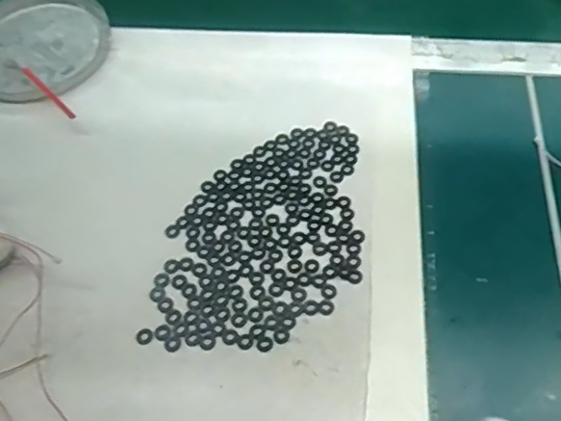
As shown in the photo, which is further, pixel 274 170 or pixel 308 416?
pixel 274 170

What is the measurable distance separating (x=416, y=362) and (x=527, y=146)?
0.20 meters

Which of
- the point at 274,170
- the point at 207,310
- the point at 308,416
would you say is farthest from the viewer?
the point at 274,170

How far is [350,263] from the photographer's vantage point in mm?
401

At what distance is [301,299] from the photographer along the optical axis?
38.9 centimetres

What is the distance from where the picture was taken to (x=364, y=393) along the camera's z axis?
1.157 feet

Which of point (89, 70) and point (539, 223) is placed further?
point (89, 70)

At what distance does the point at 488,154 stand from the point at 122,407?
314 mm

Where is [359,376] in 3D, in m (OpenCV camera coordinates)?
(0.049, 0.102, 0.359)

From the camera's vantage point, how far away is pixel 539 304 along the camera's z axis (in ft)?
1.24

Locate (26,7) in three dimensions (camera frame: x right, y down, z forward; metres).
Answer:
(-0.234, -0.188, 0.543)

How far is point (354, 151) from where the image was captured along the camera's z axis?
45.1 cm

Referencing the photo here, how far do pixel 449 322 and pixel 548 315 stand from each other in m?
0.06

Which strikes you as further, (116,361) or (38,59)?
(38,59)

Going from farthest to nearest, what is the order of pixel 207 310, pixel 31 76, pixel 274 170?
pixel 31 76 > pixel 274 170 > pixel 207 310

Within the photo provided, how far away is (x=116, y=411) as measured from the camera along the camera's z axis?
1.181ft

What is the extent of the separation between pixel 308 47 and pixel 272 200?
0.528ft

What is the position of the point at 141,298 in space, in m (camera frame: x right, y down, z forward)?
(-0.092, 0.058, 0.396)

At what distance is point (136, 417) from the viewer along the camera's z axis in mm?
358

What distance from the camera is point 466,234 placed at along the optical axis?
407 mm

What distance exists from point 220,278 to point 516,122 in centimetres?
26.4

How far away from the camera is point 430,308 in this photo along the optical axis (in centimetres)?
38.0

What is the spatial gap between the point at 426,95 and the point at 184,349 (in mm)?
276
